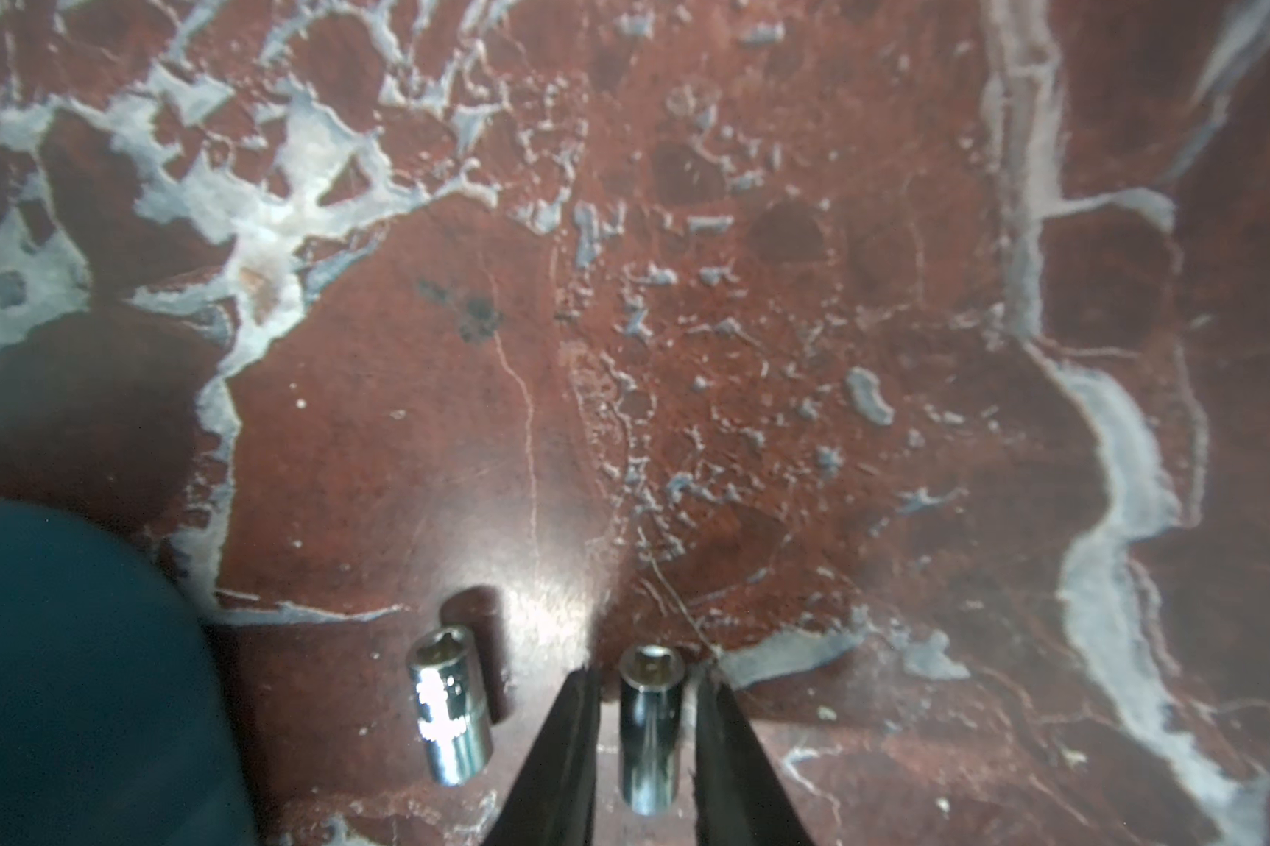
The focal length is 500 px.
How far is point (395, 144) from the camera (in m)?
0.084
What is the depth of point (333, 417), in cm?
9.7
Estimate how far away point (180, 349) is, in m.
0.099
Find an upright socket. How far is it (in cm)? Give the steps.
Pixel: (651, 734)
Endpoints: (619, 731), (679, 730)
Size in pixels = √((679 − 619)² + (731 − 730)²) = 60 px
True size ≈ 1.1 cm
Depth = focal length × true size / size in pixels = 500 × 1.1 / 60 = 9.2 cm
